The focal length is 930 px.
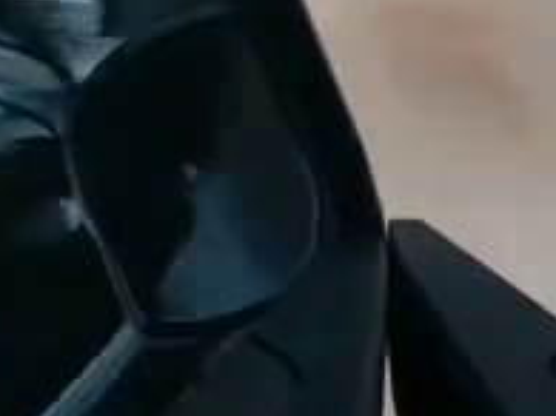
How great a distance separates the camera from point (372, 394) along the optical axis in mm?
68

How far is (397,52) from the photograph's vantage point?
202 mm

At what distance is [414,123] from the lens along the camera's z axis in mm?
205

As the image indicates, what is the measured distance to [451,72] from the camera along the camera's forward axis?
20.0cm

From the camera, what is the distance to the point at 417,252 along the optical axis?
0.094 m

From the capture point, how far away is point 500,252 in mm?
207

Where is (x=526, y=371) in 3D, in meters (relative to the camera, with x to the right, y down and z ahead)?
(0.018, 0.012, 0.070)

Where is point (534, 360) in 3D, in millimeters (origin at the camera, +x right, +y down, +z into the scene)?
(19, 11, 71)

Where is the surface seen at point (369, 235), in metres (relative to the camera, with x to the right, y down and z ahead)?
(0.010, 0.003, 0.101)

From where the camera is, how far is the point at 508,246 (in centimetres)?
20.6

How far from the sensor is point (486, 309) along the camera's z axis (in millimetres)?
81

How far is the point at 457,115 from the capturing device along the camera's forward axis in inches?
7.95
